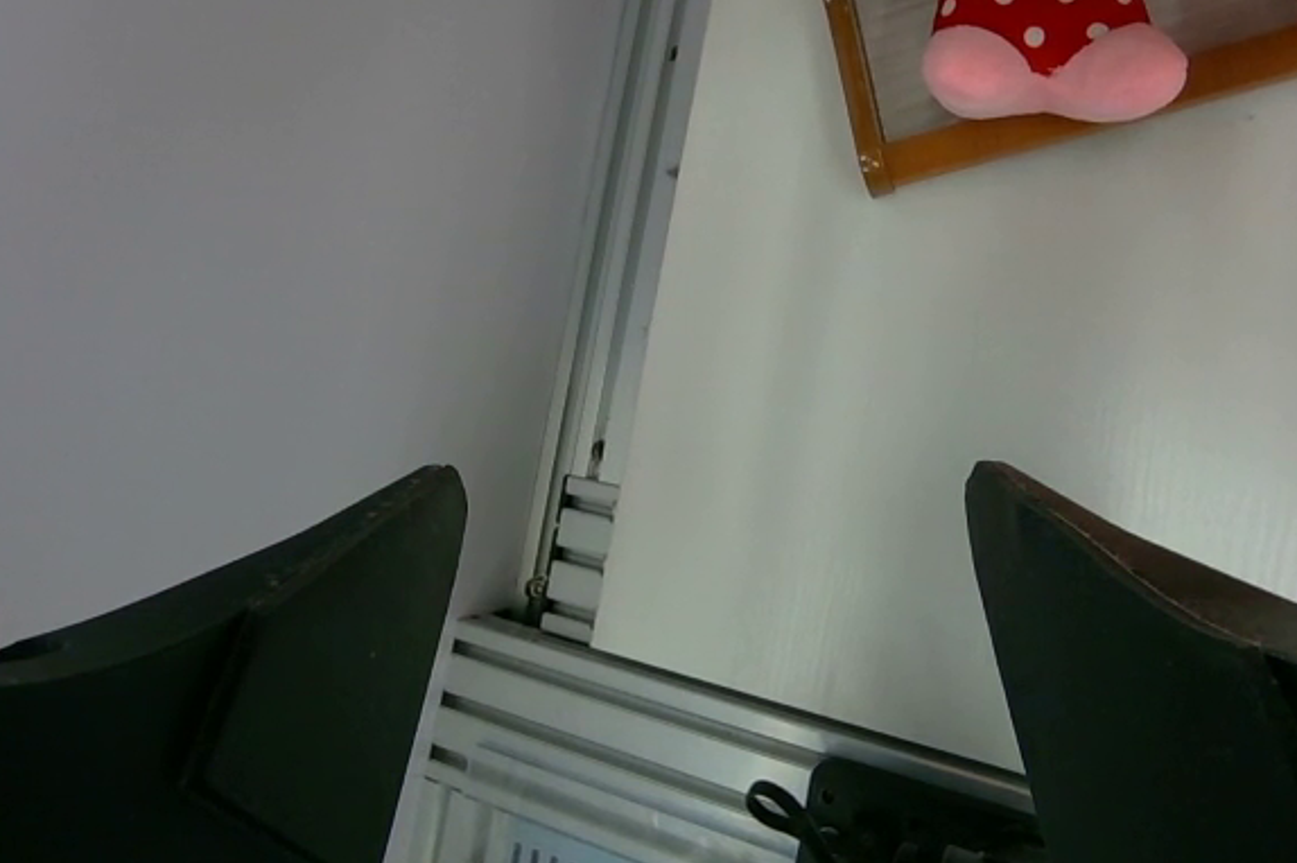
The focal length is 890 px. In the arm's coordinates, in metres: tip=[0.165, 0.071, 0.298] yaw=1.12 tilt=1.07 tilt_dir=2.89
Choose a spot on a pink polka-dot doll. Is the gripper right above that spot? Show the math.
Pink polka-dot doll: at (1042, 21)
Where the gripper would land: (929, 509)
Error right in the image ≈ 0.064 m
Error up in the image ≈ 0.185 m
Image right, in the arm's axes = (cos(yaw), sin(yaw)) = (cos(1.12), sin(1.12)) = (0.436, 0.900)
Image up, in the arm's axes = (-sin(yaw), cos(yaw)) = (-0.900, 0.436)
Move = error right × image right + error up × image up = 0.064 × (0.436, 0.900) + 0.185 × (-0.900, 0.436) = (-0.139, 0.138) m
New position = tip + move = (0.165, 0.071) + (-0.139, 0.138) = (0.026, 0.209) m
Distance to move = √((-0.139)² + 0.138²) = 0.196 m
Lined up (within 0.02 m)? 0.196 ≥ 0.02, so no
